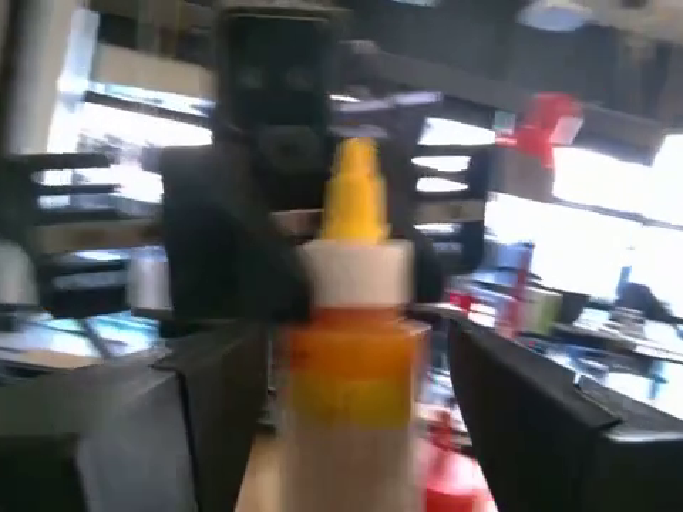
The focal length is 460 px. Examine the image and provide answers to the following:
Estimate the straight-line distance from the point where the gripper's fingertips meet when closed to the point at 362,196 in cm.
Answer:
3.3

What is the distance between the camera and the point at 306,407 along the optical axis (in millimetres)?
98

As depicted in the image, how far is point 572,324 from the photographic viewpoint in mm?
2686

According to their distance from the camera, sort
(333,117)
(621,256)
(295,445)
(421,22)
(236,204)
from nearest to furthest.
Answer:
(295,445) < (236,204) < (333,117) < (421,22) < (621,256)

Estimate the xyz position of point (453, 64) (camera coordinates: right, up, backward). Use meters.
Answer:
(0.871, 1.503, -3.634)

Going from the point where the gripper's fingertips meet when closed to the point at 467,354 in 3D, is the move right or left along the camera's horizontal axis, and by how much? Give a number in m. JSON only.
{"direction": "right", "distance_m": 0.019}

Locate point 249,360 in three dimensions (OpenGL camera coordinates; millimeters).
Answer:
(-17, -20, -86)

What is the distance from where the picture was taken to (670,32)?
3506 mm

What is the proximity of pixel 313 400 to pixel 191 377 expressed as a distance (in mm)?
35

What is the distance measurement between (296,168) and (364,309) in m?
0.096

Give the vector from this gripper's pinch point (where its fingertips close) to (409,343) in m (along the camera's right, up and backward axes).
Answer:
(0.008, 0.000, 0.012)

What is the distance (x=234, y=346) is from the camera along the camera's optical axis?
0.279 ft

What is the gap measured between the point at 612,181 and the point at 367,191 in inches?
172.35

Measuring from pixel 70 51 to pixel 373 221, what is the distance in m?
3.592

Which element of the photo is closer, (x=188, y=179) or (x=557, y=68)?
(x=188, y=179)

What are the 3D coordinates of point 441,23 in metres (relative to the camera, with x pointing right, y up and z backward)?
(0.771, 1.801, -3.571)

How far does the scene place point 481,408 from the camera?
0.089 metres

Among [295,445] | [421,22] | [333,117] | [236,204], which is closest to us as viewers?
[295,445]

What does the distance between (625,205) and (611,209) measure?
0.464ft

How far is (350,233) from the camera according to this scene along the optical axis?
0.354 ft

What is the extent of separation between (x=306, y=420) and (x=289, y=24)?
0.477 ft

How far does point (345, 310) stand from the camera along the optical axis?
0.330 ft

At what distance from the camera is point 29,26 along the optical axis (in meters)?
0.536

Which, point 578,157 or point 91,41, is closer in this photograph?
point 91,41

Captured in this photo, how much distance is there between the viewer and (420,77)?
11.891 ft

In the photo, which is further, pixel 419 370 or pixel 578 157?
pixel 578 157

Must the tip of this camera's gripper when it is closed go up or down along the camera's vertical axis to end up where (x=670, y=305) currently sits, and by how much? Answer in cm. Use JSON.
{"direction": "down", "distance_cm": 39.4}
